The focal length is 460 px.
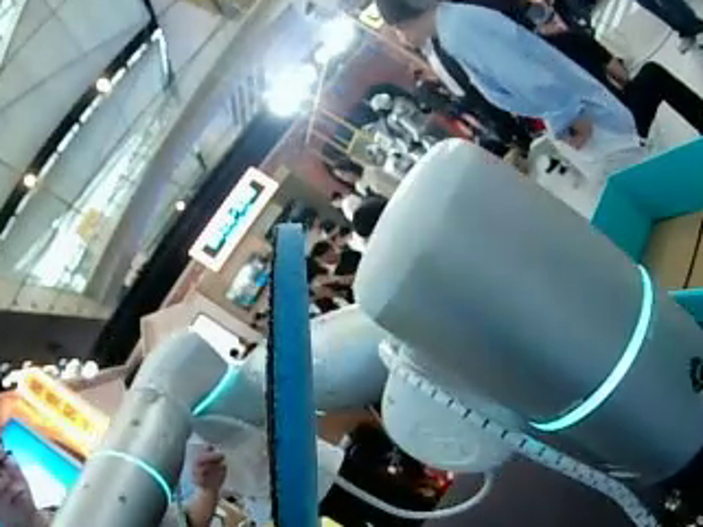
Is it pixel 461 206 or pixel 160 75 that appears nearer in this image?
pixel 461 206

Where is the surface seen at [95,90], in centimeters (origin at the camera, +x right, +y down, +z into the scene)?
(-321.4, -243.3, 508.7)

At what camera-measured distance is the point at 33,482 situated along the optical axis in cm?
108.3

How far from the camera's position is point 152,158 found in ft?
20.98

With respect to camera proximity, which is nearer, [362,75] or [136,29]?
[136,29]

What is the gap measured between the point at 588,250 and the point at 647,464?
108 millimetres

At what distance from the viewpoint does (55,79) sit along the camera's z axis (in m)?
4.42

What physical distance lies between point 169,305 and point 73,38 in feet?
14.55

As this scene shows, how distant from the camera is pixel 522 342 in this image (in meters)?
0.17

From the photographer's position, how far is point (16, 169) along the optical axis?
4.47 metres

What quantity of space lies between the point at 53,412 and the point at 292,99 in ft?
18.35

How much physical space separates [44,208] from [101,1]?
283.2 cm

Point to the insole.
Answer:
[294, 383]

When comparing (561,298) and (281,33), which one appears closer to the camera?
(561,298)

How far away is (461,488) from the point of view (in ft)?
2.69

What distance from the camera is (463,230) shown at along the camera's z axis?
0.17 meters

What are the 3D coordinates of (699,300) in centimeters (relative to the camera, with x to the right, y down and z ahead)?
(38.9, 1.8, 40.7)

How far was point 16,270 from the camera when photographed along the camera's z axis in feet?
16.56
